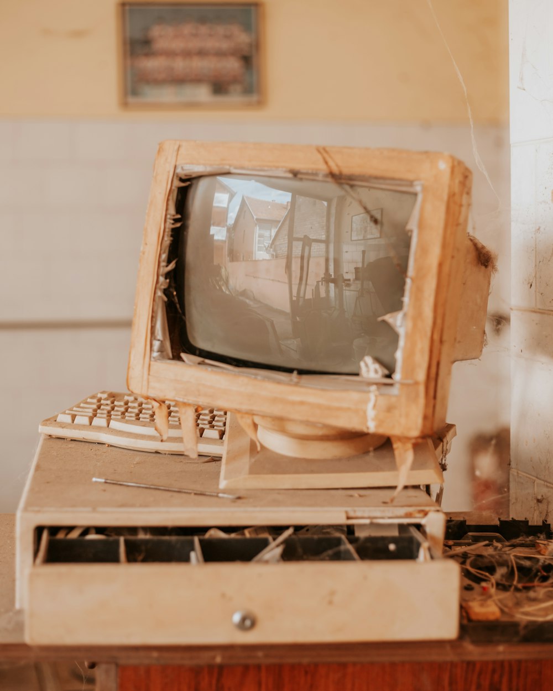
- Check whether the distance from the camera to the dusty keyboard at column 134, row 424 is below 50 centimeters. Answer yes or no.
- No.
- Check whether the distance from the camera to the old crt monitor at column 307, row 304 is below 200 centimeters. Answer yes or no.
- Yes.
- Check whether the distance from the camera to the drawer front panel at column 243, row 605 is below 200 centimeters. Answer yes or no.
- Yes.
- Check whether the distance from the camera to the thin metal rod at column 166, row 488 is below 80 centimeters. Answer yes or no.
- No.
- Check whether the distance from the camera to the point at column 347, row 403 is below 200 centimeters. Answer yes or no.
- Yes.
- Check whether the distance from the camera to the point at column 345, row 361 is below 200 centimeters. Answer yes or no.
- Yes.
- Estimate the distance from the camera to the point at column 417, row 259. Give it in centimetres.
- 98.3 centimeters.
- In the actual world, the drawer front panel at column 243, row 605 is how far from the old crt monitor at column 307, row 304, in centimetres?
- 31.0 centimeters.
